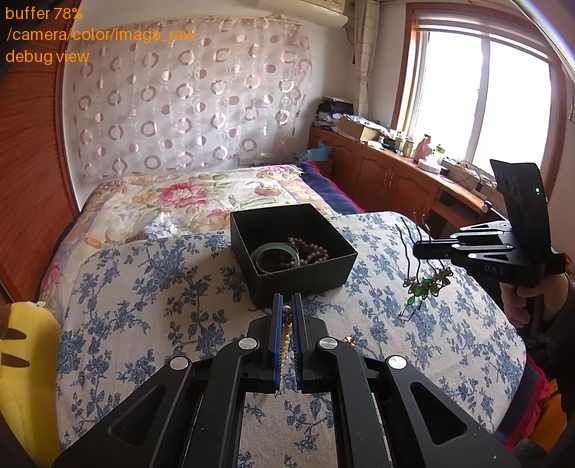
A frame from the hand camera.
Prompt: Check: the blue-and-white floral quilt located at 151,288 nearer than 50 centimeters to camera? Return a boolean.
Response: true

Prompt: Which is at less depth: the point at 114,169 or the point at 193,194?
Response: point at 193,194

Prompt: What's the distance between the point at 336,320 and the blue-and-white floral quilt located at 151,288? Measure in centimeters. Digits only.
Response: 24

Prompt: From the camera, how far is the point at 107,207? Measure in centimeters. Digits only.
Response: 80

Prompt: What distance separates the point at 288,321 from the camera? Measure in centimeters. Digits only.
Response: 11

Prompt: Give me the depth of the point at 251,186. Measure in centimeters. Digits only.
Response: 120

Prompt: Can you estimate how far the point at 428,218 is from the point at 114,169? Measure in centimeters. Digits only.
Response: 257

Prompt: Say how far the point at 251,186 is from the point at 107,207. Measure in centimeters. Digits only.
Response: 79

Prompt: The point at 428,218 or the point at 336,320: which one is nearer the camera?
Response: point at 336,320

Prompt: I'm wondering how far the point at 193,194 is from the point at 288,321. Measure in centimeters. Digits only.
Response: 110

